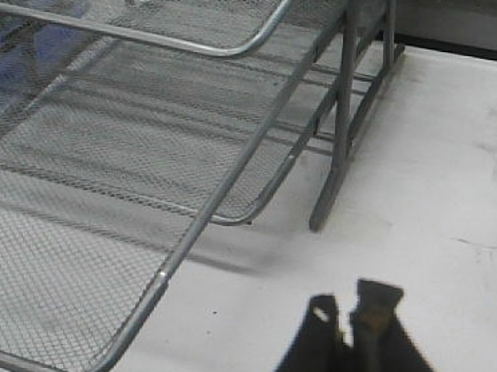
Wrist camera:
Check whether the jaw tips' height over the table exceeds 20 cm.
Yes.
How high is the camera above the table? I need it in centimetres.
34 cm.
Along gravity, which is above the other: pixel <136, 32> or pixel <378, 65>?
Pixel <136, 32>.
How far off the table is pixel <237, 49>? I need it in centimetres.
16 cm.
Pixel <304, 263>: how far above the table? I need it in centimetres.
0 cm.
